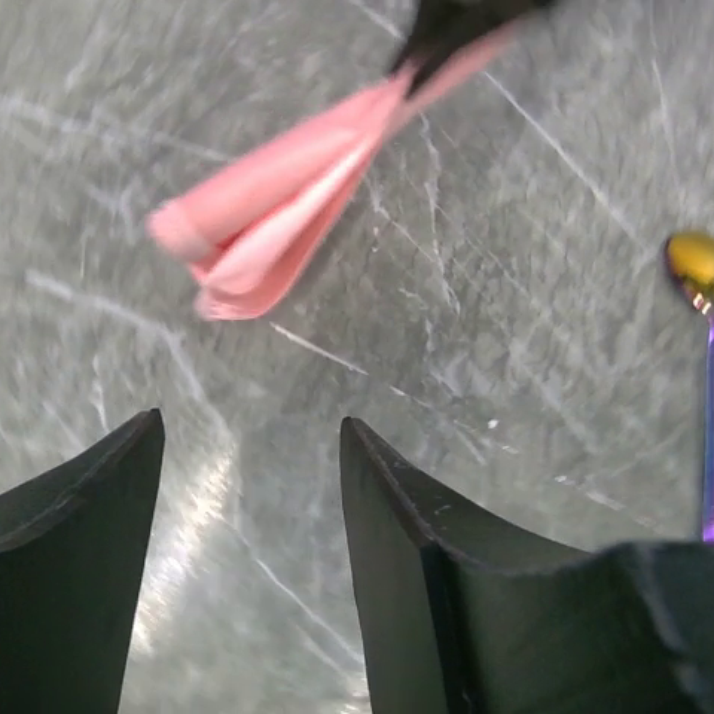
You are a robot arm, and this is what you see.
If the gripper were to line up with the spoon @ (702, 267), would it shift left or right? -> right
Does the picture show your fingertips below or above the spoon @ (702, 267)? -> Below.
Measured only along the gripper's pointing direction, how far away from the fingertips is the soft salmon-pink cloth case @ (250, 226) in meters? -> 0.144
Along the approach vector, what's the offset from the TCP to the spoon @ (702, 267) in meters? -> 0.169
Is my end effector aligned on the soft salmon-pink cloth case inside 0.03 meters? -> Nope.
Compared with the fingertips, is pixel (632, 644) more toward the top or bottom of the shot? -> Bottom.
